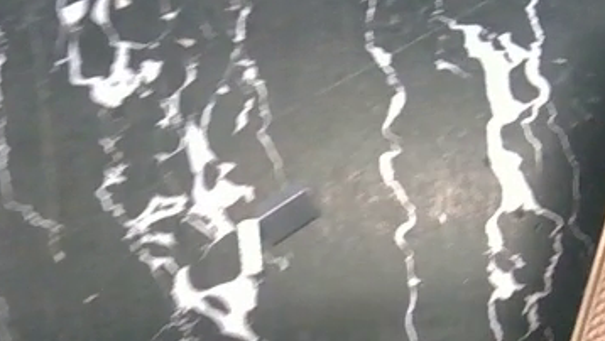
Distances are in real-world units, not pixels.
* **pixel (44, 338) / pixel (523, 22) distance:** 19.1 cm
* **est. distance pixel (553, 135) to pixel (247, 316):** 11.6 cm
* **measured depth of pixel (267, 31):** 25.2 cm
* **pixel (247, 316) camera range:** 23.9 cm
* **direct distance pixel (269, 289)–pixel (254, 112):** 5.9 cm
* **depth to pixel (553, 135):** 24.3 cm
